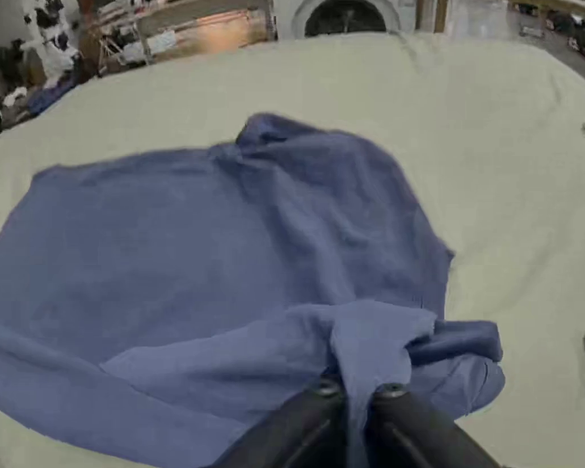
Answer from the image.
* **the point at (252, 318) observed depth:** 25.8 centimetres
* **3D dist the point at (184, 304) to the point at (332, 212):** 16.1 centimetres
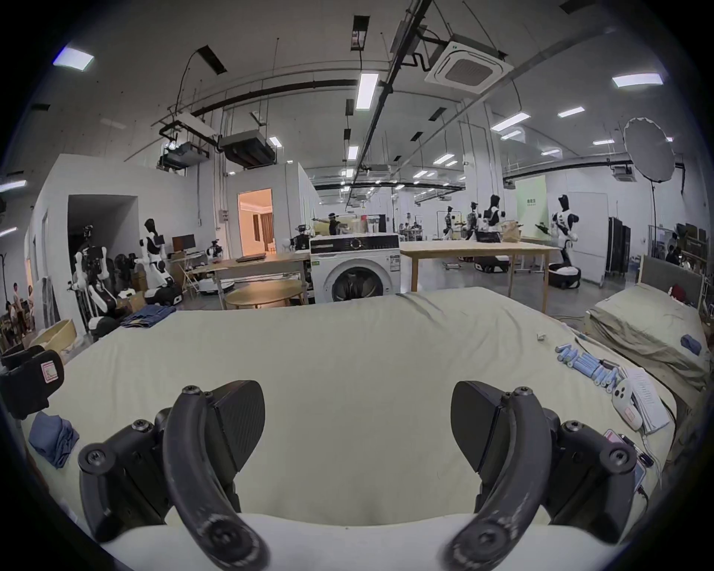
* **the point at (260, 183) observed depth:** 550.5 centimetres
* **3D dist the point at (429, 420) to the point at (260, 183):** 688.1 centimetres
